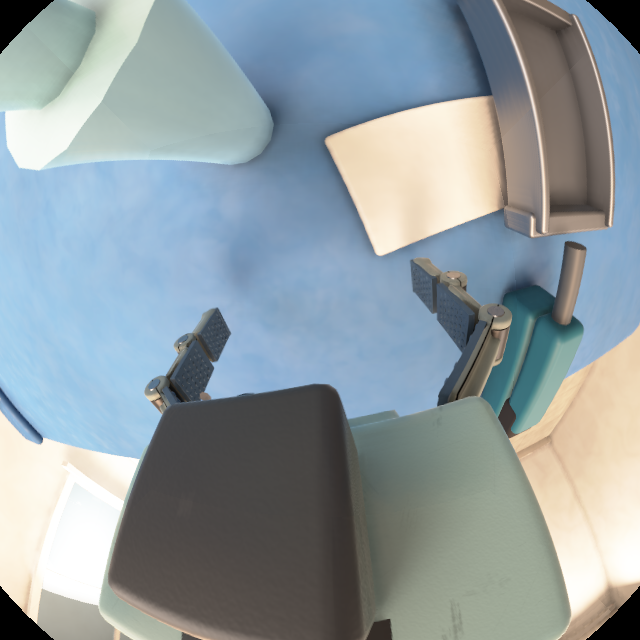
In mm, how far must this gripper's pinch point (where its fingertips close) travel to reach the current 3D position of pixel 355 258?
54

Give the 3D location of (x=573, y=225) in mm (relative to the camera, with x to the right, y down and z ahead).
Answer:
(209, -78, 120)

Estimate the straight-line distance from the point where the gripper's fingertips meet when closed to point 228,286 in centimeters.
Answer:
8.4

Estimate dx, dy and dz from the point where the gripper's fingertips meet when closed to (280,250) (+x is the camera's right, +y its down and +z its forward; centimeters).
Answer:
(-2.7, -4.0, 2.0)

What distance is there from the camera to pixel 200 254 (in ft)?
0.622

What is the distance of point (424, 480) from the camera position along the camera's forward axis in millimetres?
35

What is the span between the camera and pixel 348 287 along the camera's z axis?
21.1 cm

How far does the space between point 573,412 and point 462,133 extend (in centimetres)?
353.9

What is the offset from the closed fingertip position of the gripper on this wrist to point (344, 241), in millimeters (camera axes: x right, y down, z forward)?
(23, -46, 18)

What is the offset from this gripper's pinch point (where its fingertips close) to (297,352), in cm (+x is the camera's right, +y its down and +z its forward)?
(-1.8, 4.7, 7.5)

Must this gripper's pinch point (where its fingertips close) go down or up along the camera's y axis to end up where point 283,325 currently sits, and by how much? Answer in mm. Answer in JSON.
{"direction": "down", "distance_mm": 20}

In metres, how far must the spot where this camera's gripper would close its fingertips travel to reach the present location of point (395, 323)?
0.099

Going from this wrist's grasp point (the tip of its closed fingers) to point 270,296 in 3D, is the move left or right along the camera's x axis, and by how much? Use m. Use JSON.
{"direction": "left", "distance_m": 0.039}

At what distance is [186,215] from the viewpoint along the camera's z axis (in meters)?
0.171

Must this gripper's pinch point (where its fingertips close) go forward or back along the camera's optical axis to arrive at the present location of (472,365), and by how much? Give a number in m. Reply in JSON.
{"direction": "back", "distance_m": 0.098}

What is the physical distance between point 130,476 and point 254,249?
2923 millimetres

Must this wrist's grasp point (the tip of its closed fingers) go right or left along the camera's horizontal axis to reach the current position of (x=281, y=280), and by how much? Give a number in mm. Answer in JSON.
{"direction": "left", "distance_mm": 28}

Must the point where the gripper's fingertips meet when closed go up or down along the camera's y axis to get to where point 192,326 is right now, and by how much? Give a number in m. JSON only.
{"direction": "down", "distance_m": 0.022}

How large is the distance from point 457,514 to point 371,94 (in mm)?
219

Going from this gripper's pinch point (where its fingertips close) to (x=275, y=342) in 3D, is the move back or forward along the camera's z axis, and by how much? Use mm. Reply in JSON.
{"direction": "forward", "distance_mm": 68}
